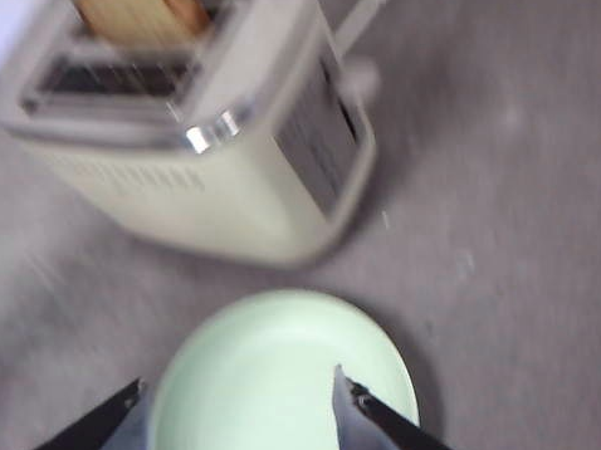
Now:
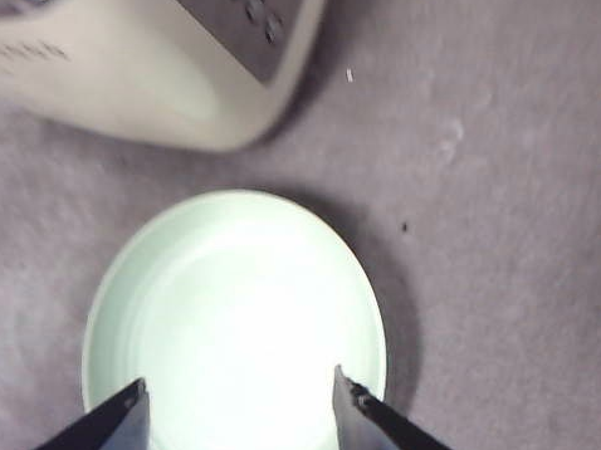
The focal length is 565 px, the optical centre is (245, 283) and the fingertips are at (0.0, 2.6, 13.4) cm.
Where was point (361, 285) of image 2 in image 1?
[396, 364]
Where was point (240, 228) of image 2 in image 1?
[296, 319]
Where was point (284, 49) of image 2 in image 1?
[341, 195]
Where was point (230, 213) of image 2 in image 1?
[287, 307]
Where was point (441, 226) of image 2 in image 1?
[458, 327]
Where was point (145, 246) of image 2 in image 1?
[210, 334]
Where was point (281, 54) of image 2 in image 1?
[338, 198]
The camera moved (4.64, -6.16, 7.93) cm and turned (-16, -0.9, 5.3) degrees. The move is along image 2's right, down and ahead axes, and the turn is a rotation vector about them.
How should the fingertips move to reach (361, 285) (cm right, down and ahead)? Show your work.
In image 1: (396, 364)
Lens distortion: small
With the camera's turn undone = (396, 364) rotated by (16, 0.9, -5.3) degrees = (406, 191)
Parallax in y = 191 − 285 = -94 px
Pixels from centre = 191 − 283 = -92 px
Depth = (focal length × move down − pixels from centre × move ahead) ÷ parallax = (565 × (-6.16) − (-92) × 7.93) ÷ (-94) = (-3480.4 − (-729.56)) ÷ (-94) = -2750.84 ÷ (-94) = 29.3 cm
Right of the camera = (x − centre x) × depth ÷ focal length = (361 − 245) × 29.3 ÷ 565 = 6.0 cm
Down from the camera = (y − centre y) × depth ÷ focal length = (285 − 283) × 29.3 ÷ 565 = 0.1 cm
Offset = (right, down, depth) − fingertips = (6.0, 0.1, 29.3) − (0.0, 2.6, 13.4) = (6.0, -2.5, 15.9) cm
Would the fingertips close on that exact spot? no
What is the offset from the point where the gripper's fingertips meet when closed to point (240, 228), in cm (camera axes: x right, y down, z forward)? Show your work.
In image 1: (296, 319)
Lens distortion: small
With the camera's turn undone = (296, 319) rotated by (16, 0.9, -5.3) degrees = (302, 154)
Parallax in y = 154 − 228 = -74 px
Pixels from centre = 154 − 283 = -129 px
Depth = (focal length × move down − pixels from centre × move ahead) ÷ parallax = (565 × (-6.16) − (-129) × 7.93) ÷ (-74) = (-3480.4 − (-1022.97)) ÷ (-74) = -2457.43 ÷ (-74) = 33.2 cm
Right of the camera = (x − centre x) × depth ÷ focal length = (240 − 245) × 33.2 ÷ 565 = -0.3 cm
Down from the camera = (y − centre y) × depth ÷ focal length = (228 − 283) × 33.2 ÷ 565 = -3.2 cm
Offset = (right, down, depth) − fingertips = (-0.3, -3.2, 33.2) − (0.0, 2.6, 13.4) = (-0.3, -5.8, 19.8) cm
Would the fingertips close on that exact spot? no
